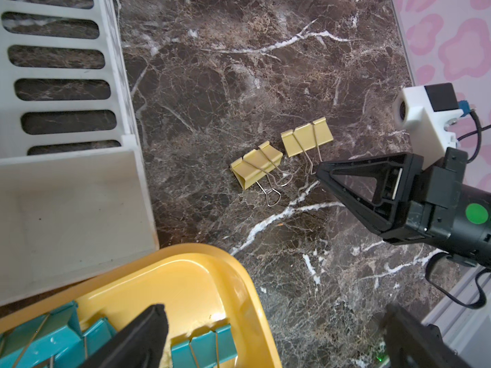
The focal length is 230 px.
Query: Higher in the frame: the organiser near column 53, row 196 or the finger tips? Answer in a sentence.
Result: In the frame, the organiser near column 53, row 196 appears higher than the finger tips.
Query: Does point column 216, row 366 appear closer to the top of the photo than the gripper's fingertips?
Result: No.
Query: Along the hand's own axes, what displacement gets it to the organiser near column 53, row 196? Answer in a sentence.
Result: The organiser near column 53, row 196 is 6.4 inches to the left, 0.3 inches up and 3.4 inches forward.
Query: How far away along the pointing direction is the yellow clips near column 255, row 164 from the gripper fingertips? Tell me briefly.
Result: Around 6.0 inches to go.
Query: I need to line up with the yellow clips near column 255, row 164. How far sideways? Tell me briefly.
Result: 0.7 inches to the left.
